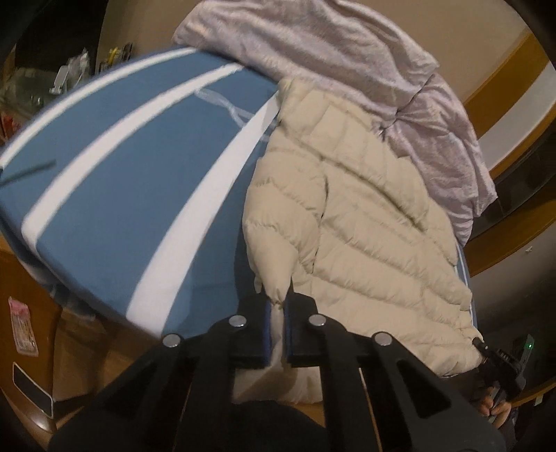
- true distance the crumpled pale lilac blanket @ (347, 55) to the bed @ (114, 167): 20.5 inches
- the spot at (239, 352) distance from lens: 2.6 inches
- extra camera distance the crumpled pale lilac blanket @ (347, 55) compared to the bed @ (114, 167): 8.2 inches
